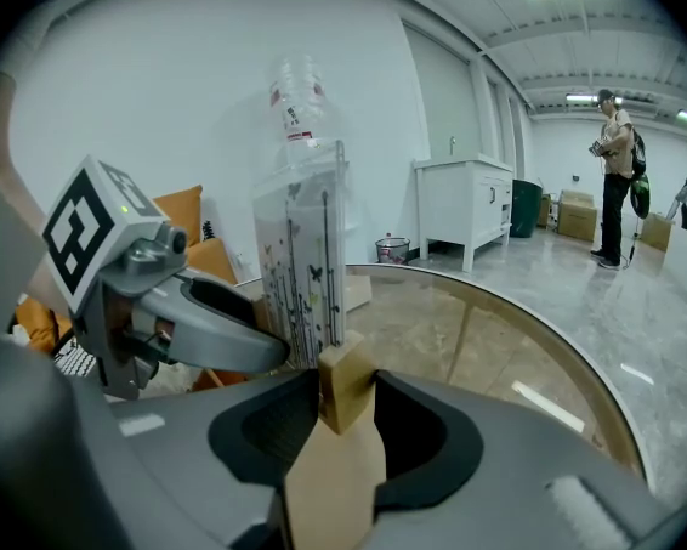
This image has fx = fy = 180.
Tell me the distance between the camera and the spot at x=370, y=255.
roughly 1260 millimetres
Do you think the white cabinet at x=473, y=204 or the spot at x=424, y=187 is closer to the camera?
the white cabinet at x=473, y=204
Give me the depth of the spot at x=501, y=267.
roughly 1095 millimetres
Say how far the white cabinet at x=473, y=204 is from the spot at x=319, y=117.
roughly 993 millimetres
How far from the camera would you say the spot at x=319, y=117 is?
roughly 630 millimetres
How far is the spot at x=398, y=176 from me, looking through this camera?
roughly 1188 millimetres
